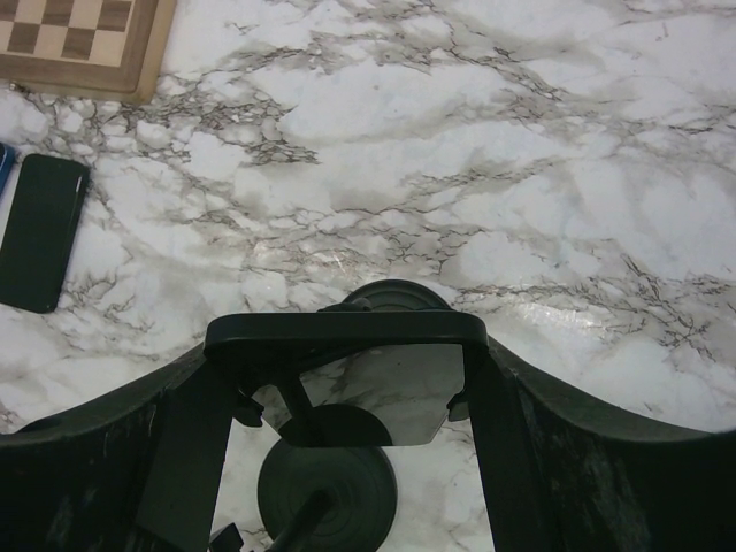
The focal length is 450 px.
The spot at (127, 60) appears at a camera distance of 0.403 meters.
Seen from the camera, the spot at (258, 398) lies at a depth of 0.151 meters.
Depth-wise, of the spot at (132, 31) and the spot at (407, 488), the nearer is the spot at (407, 488).
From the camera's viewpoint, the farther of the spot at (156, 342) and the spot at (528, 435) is the spot at (156, 342).
